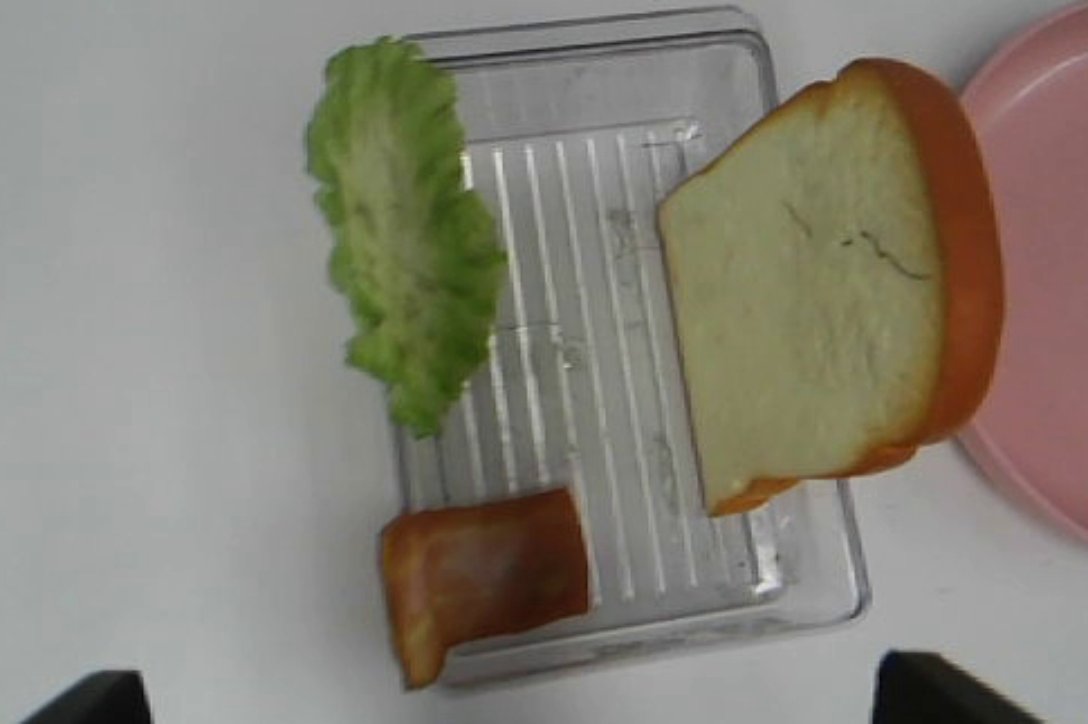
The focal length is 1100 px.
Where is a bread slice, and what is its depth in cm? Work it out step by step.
Position in the image: (831, 252)
Opposite edges: (804, 90), (868, 470)
Apparent span = √((868 - 804)² + (470 - 90)²) = 385 px
True span ≈ 10.2 cm
Depth = focal length · true span / apparent span = 1100 · 10.2 / 385 = 29.1 cm
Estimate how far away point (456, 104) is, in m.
0.373
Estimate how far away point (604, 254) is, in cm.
38.5
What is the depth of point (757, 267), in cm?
32.4
